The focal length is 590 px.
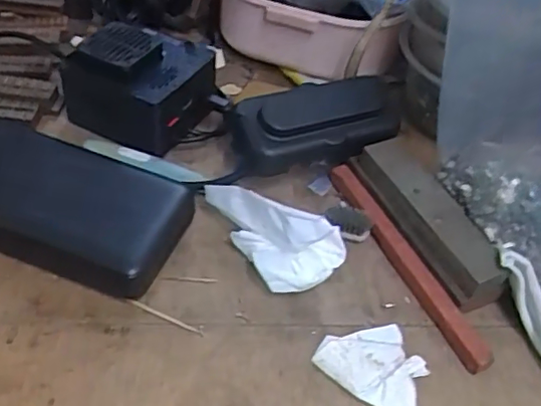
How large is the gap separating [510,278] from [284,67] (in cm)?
23.1

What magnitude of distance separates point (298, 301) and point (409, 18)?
21.6 centimetres

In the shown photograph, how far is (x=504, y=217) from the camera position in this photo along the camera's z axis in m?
0.343

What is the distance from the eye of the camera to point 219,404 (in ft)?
0.910

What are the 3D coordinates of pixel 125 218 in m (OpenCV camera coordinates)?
(-0.077, 0.008, 0.315)

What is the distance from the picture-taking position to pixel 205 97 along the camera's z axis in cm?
39.8

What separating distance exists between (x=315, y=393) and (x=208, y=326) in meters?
0.064

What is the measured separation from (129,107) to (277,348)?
0.174 m

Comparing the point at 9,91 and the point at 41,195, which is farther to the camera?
the point at 9,91

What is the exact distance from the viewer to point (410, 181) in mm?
343

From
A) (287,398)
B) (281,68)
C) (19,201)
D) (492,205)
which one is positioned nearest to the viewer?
(287,398)

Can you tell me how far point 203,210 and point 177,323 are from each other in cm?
7.8

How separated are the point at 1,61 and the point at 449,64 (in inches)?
12.03

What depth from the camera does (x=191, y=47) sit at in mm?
389

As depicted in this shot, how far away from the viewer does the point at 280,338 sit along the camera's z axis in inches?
12.02

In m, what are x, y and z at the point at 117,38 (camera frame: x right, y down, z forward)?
(-0.095, -0.102, 0.367)

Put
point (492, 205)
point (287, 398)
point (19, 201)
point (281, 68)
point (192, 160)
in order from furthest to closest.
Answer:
point (281, 68) → point (192, 160) → point (492, 205) → point (19, 201) → point (287, 398)

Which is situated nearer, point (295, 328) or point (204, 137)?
point (295, 328)

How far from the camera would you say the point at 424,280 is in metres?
0.325

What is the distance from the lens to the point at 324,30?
1.349ft

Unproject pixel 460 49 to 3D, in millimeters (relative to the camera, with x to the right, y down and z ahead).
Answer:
(103, -83, 322)

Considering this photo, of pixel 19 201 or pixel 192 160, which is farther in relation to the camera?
pixel 192 160

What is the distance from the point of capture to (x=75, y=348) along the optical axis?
29.1cm
